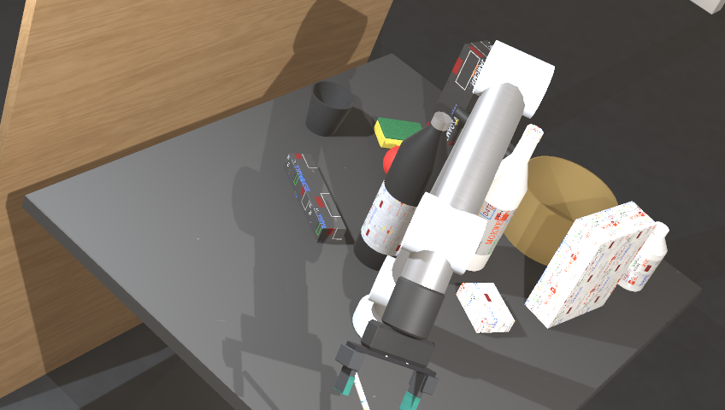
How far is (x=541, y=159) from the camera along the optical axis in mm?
2345

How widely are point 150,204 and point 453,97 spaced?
0.712m

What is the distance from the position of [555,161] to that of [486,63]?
0.801 meters

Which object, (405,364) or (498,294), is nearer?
(405,364)

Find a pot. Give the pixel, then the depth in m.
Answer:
(558, 195), 2.409 m

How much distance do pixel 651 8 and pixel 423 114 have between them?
9.165 ft

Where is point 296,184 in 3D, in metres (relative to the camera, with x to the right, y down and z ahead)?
(-0.119, -0.038, 2.172)

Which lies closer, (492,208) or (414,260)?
(414,260)

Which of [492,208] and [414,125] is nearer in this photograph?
[492,208]

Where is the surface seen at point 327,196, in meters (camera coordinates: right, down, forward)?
(-0.062, -0.016, 2.148)

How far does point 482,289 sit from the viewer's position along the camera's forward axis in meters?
2.107

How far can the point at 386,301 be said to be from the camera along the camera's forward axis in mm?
1901

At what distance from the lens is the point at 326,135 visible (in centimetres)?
234.2

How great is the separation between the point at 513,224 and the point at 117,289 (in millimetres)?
790

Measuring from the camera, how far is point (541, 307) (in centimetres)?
213.5

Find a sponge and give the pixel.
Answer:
(394,131)

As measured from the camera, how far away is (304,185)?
214.7 cm

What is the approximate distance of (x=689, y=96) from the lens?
14.859ft

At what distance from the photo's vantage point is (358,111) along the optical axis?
8.048 feet
